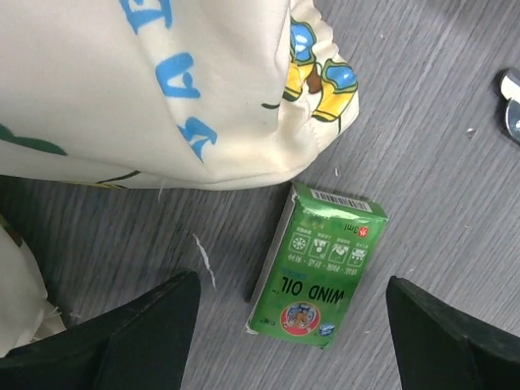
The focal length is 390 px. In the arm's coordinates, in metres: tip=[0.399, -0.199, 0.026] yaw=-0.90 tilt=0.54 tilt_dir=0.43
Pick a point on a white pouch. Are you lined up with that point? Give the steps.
White pouch: at (134, 93)
Where the gripper would land: (291, 281)
Error right in the image ≈ -0.039 m
Error up in the image ≈ 0.068 m
Image right, in the arm's axes = (cos(yaw), sin(yaw)) = (cos(-0.90), sin(-0.90)) = (0.622, -0.783)
Image up, in the arm's axes = (-sin(yaw), cos(yaw)) = (0.783, 0.622)
Move = error right * image right + error up * image up = -0.039 * (0.622, -0.783) + 0.068 * (0.783, 0.622) = (0.029, 0.073) m
Goal = tip + move = (0.399, -0.199) + (0.029, 0.073) = (0.428, -0.126) m
Distance to move = sqrt(0.029^2 + 0.073^2) = 0.079 m
Lined up (within 0.02 m)? 0.079 >= 0.02, so no
